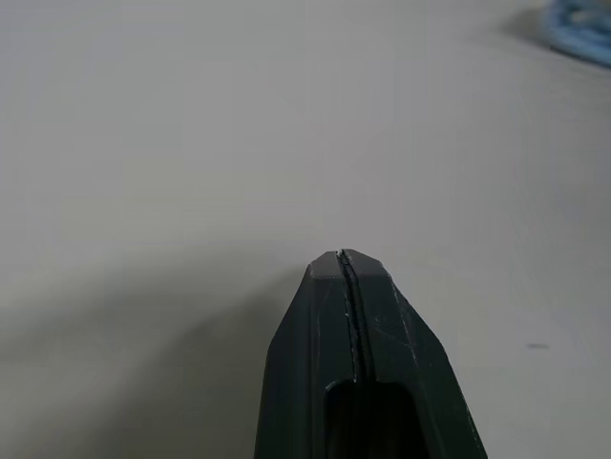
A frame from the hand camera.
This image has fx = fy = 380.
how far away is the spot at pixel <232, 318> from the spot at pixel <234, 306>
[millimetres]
4 mm.
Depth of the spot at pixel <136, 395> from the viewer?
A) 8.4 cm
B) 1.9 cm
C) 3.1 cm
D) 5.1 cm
A) 8.4 cm
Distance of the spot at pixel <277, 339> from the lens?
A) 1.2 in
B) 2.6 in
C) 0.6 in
B) 2.6 in
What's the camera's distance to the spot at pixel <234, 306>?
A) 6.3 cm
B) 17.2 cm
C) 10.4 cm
C) 10.4 cm
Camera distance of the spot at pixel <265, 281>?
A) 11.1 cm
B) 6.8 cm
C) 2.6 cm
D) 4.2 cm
A) 11.1 cm
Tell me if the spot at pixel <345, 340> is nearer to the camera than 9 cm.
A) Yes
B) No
A) Yes
